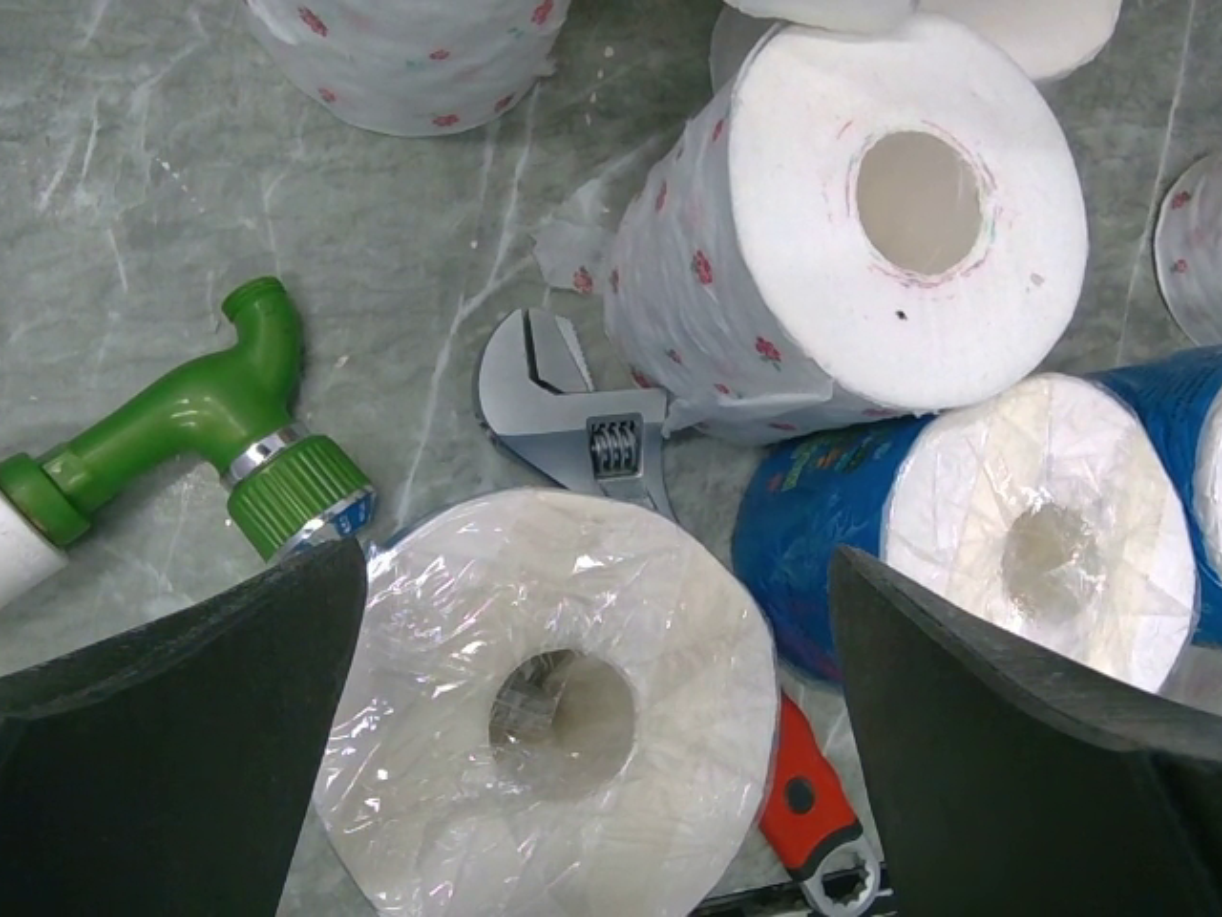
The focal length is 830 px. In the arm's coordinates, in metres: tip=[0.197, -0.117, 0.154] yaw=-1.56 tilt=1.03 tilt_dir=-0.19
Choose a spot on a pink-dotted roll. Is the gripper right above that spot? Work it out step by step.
Pink-dotted roll: pixel (417, 67)
Going straight down, the gripper lands at: (538, 558)
Offset right in the image ≈ -0.029 m
Offset up in the image ≈ 0.147 m
Image right, in the arm's axes = (cos(yaw), sin(yaw)) = (cos(-1.56), sin(-1.56)) = (0.011, -1.000)
Image up, in the arm's axes = (-sin(yaw), cos(yaw)) = (1.000, 0.011)
Move = offset right × image right + offset up × image up = -0.029 × (0.011, -1.000) + 0.147 × (1.000, 0.011) = (0.147, 0.031) m
New position = tip + move = (0.197, -0.117) + (0.147, 0.031) = (0.344, -0.086) m
Distance to move = √(0.147² + 0.031²) = 0.150 m
Lined up (within 0.02 m)? 0.150 ≥ 0.02, so no
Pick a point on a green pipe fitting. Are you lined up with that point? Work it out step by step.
Green pipe fitting: pixel (209, 411)
Going straight down, the gripper lands at: (538, 558)
Offset right in the image ≈ -0.083 m
Offset up in the image ≈ 0.041 m
Image right, in the arm's axes = (cos(yaw), sin(yaw)) = (cos(-1.56), sin(-1.56)) = (0.011, -1.000)
Image up, in the arm's axes = (-sin(yaw), cos(yaw)) = (1.000, 0.011)
Move = offset right × image right + offset up × image up = -0.083 × (0.011, -1.000) + 0.041 × (1.000, 0.011) = (0.040, 0.083) m
New position = tip + move = (0.197, -0.117) + (0.040, 0.083) = (0.237, -0.034) m
Distance to move = √(0.040² + 0.083²) = 0.092 m
Lined up (within 0.02 m)? 0.092 ≥ 0.02, so no
